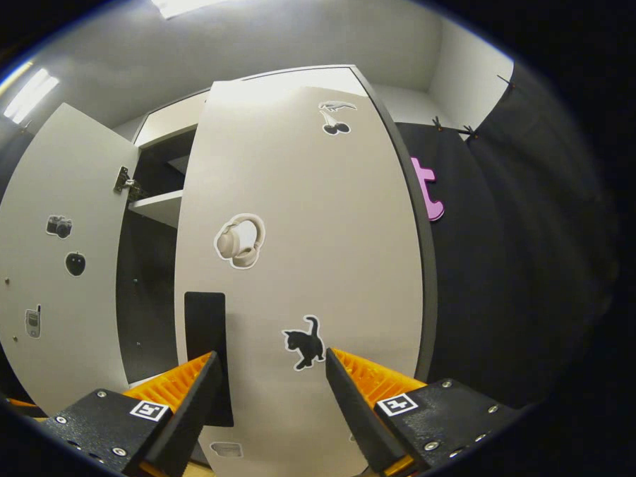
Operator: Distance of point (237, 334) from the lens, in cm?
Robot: It's roughly 20.9 centimeters from the lens.
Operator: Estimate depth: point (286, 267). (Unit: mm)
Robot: Looks like 232 millimeters.
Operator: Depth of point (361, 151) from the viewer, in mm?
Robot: It's about 276 millimeters away.
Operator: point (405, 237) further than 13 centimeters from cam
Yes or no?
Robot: yes
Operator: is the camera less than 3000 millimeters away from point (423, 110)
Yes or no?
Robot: yes
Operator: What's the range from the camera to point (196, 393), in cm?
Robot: Close to 8.1 centimeters.
